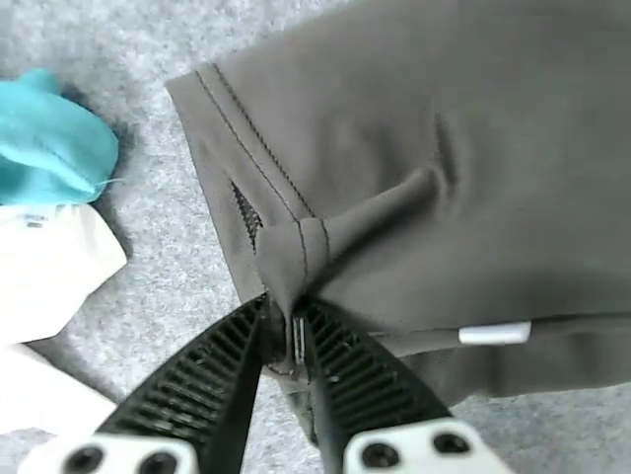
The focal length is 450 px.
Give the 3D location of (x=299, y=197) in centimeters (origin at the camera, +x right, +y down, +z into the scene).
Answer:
(-0.2, -1.3, 16.1)

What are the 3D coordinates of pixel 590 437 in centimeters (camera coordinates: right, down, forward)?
(13.5, 9.7, 21.1)

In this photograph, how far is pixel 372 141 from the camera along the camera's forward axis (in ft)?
0.521

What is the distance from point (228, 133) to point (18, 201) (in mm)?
77

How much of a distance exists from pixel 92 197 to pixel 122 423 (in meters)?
0.107

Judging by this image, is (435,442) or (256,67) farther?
(256,67)

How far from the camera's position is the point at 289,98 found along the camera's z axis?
0.513 feet

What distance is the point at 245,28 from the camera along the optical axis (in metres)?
0.160

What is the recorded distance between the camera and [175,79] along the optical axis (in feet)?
0.539

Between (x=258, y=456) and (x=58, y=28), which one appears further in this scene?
(x=258, y=456)

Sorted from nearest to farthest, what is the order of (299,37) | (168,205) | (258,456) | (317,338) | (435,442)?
1. (435,442)
2. (317,338)
3. (299,37)
4. (168,205)
5. (258,456)

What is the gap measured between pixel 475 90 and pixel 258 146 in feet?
0.253

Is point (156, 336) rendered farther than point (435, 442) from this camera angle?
Yes

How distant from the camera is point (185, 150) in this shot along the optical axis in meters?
0.173

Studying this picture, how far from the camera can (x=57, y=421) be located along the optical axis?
0.196m

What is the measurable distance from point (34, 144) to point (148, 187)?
0.144 feet

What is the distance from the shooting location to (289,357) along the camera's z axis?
124 mm

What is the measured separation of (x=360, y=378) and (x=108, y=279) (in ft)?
0.445

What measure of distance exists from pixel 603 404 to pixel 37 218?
25.2cm

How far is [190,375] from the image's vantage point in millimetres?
93

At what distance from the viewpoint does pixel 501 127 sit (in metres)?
0.156

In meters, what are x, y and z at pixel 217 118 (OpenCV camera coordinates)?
(-0.031, -0.040, 0.159)

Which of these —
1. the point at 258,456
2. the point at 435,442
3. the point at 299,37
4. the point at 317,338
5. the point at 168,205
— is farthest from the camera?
the point at 258,456
